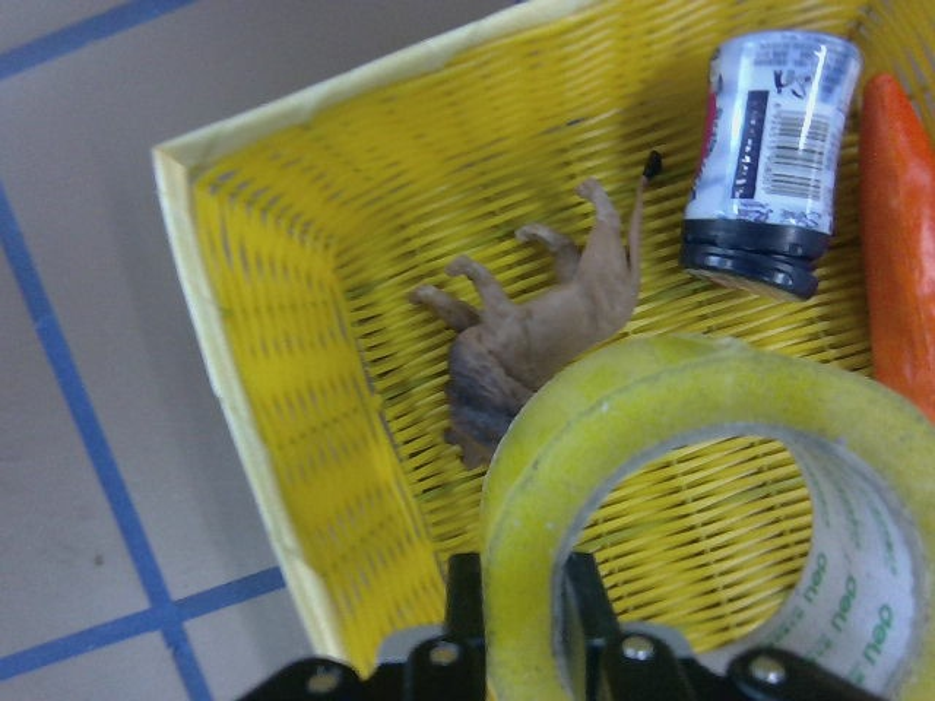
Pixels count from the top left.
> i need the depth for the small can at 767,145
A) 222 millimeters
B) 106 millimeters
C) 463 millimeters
A)
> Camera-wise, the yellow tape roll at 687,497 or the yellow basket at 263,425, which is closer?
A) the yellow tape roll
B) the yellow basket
B)
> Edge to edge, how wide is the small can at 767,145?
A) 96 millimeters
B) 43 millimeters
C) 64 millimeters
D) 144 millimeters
B)
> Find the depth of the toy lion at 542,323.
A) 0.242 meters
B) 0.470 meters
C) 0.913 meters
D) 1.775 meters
A)
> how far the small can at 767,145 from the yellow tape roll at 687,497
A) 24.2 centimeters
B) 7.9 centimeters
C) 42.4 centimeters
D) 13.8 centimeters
D)
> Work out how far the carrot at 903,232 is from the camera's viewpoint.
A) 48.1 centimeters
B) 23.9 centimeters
B)
